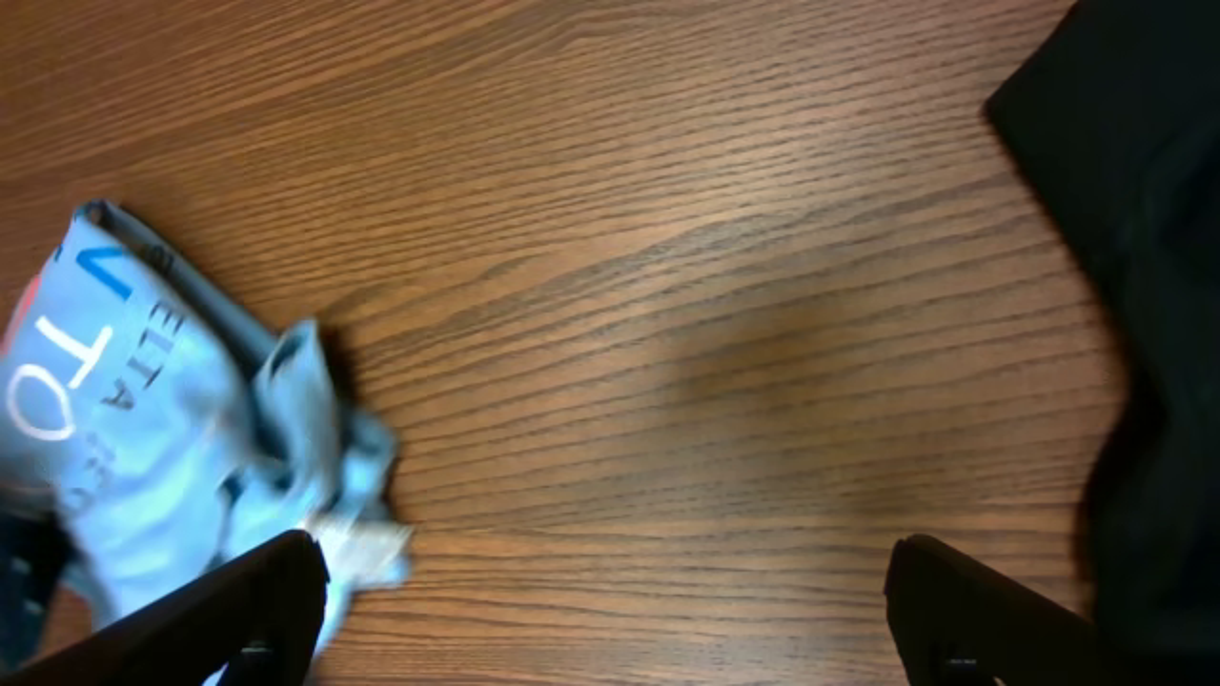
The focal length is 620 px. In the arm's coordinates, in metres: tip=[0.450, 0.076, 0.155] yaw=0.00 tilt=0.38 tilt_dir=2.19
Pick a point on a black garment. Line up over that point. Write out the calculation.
Black garment: at (1102, 113)
Spot straight below the gripper: (695, 379)
Offset right in the image ≈ 0.130 m
Offset up in the image ≈ 0.095 m
Image right, in the arm's axes = (cos(yaw), sin(yaw)) = (cos(0.00), sin(0.00)) = (1.000, 0.000)
Image up, in the arm's axes = (-sin(yaw), cos(yaw)) = (0.000, 1.000)
Move = offset right * image right + offset up * image up = 0.130 * (1.000, 0.000) + 0.095 * (0.000, 1.000) = (0.130, 0.095) m
New position = tip + move = (0.450, 0.076) + (0.130, 0.095) = (0.580, 0.171) m
Distance to move = sqrt(0.130^2 + 0.095^2) = 0.161 m
Lined up already (within 0.02 m)? 0.161 >= 0.02, so no
